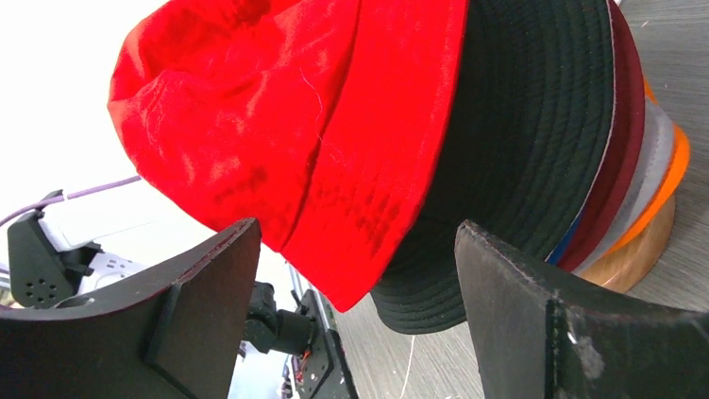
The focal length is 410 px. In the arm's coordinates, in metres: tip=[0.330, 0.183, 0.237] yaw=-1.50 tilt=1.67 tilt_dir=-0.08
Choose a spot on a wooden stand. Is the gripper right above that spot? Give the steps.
Wooden stand: at (619, 270)
Where the gripper would land: (675, 380)
Offset right in the image ≈ 0.012 m (measured parallel to the ground, though from here the point appears left of the landing spot)
Offset up in the image ≈ 0.060 m
Image right, in the arm's axes = (cos(yaw), sin(yaw)) = (cos(-1.50), sin(-1.50)) = (0.071, -0.997)
Image up, in the arm's axes = (-sin(yaw), cos(yaw)) = (0.997, 0.071)
Move = offset right * image right + offset up * image up = 0.012 * (0.071, -0.997) + 0.060 * (0.997, 0.071) = (0.061, -0.008) m
Target = tip + move = (0.330, 0.183) + (0.061, -0.008) = (0.391, 0.175) m
Length of the move = sqrt(0.061^2 + (-0.008)^2) = 0.062 m
Lined up (within 0.02 m)? 0.062 >= 0.02, so no
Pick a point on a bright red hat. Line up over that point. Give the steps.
Bright red hat: at (286, 73)
Where the gripper would land: (675, 380)
Offset right in the image ≈ 0.005 m (measured parallel to the ground, though from here the point appears left of the landing spot)
Offset up in the image ≈ 0.067 m
Image right, in the arm's axes = (cos(yaw), sin(yaw)) = (cos(-1.50), sin(-1.50)) = (0.071, -0.997)
Image up, in the arm's axes = (-sin(yaw), cos(yaw)) = (0.997, 0.071)
Move = offset right * image right + offset up * image up = 0.005 * (0.071, -0.997) + 0.067 * (0.997, 0.071) = (0.067, 0.000) m
Target = tip + move = (0.330, 0.183) + (0.067, 0.000) = (0.397, 0.183) m
Length of the move = sqrt(0.067^2 + 0.000^2) = 0.067 m
Lined up before the move (within 0.02 m)? 0.067 >= 0.02, so no
